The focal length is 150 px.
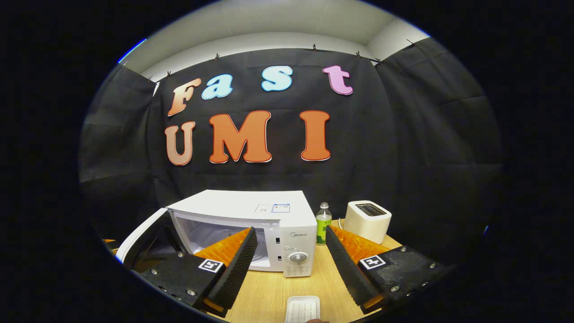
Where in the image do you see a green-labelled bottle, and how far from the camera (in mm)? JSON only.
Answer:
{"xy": [322, 224], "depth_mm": 484}

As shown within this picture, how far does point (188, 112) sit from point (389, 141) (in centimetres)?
133.9

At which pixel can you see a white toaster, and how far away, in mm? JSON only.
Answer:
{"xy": [367, 220], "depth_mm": 401}

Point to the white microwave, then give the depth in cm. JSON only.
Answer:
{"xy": [251, 210], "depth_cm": 34.3}

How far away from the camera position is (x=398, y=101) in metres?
0.688

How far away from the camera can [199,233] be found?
419mm

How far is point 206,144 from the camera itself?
0.751 meters

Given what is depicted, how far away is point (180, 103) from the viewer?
2.303 feet

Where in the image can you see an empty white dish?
(302,308)

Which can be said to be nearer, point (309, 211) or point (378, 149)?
point (309, 211)

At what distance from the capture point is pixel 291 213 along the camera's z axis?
32.8cm

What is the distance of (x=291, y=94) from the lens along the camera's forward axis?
74.6cm

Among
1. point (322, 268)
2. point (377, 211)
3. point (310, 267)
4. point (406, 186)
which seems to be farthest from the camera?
point (406, 186)

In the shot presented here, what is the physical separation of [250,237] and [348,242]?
0.096 metres

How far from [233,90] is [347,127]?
0.742 metres

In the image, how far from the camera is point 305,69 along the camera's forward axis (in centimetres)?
74.8

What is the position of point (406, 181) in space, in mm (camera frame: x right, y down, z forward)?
(744, 122, 674)

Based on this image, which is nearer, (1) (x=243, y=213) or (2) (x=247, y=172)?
(1) (x=243, y=213)

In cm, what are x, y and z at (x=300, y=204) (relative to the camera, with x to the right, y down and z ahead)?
(3.4, 12.9, 39.2)

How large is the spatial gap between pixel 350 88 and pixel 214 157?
990mm

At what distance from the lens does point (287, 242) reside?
27.4 centimetres
